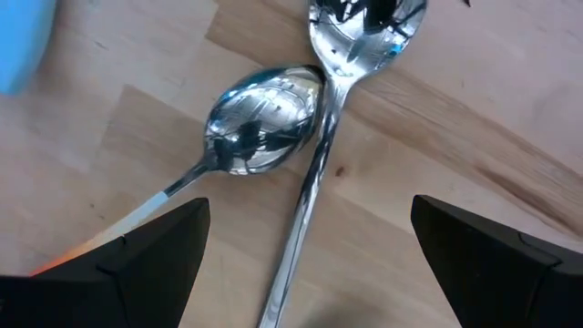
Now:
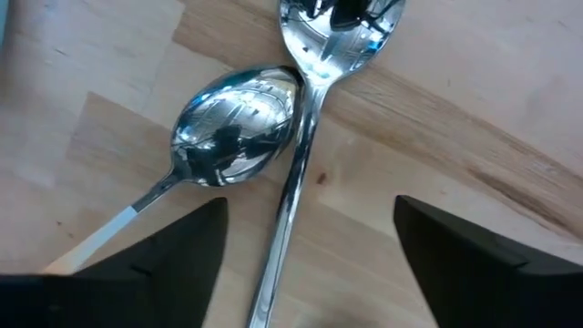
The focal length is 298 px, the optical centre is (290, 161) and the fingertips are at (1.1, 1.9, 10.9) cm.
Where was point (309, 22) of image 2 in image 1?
[338, 25]
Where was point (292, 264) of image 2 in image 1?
[309, 251]
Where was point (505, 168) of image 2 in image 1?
[513, 167]
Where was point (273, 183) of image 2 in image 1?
[295, 175]
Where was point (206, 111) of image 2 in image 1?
[234, 106]
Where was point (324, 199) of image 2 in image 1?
[341, 190]
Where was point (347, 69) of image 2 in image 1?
[370, 70]
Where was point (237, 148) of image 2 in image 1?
[257, 142]
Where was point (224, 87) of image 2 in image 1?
[250, 84]
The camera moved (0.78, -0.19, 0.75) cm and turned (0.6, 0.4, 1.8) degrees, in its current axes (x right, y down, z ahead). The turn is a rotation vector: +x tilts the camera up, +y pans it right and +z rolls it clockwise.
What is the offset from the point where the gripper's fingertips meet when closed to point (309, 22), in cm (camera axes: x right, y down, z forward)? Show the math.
Match in image 1: (338, 25)
Lens distortion: small
Corrected for the turn = (338, 25) rotated by (-0.6, -0.4, -1.8) degrees = (331, 27)
Parallax in x = 331 - 309 = 22 px
Pixels from centre = 331 - 290 = 41 px
Depth = (focal length * move right - pixels from centre * move ahead) / parallax = (298 * 0.78 - 41 * 0.75) / 22 = (232.44 - 30.75) / 22 = 201.69 / 22 = 9.2 cm
Right of the camera = (x - centre x) * depth / focal length = (309 - 290) * 9.2 / 298 = 0.6 cm
Down from the camera = (y - centre y) * depth / focal length = (22 - 161) * 9.2 / 298 = -4.3 cm
Offset = (right, down, depth) - fingertips = (0.6, -4.3, 9.2) - (1.1, 1.9, 10.9) = (-0.5, -6.2, -1.7) cm
If I closed now, would that point be between the fingertips? no
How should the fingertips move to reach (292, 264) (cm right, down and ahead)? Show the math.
Match in image 1: (309, 251)
Lens distortion: small
Corrected for the turn = (309, 251) rotated by (-0.6, -0.4, -1.8) degrees = (310, 254)
Parallax in x = 310 - 292 = 18 px
Pixels from centre = 310 - 290 = 20 px
Depth = (focal length * move right - pixels from centre * move ahead) / parallax = (298 * 0.78 - 20 * 0.75) / 18 = (232.44 - 15) / 18 = 217.44 / 18 = 12.1 cm
Right of the camera = (x - centre x) * depth / focal length = (292 - 290) * 12.1 / 298 = 0.1 cm
Down from the camera = (y - centre y) * depth / focal length = (264 - 161) * 12.1 / 298 = 4.2 cm
Offset = (right, down, depth) - fingertips = (0.1, 4.2, 12.1) - (1.1, 1.9, 10.9) = (-1.0, 2.3, 1.2) cm
If I closed now, would that point be between the fingertips? no
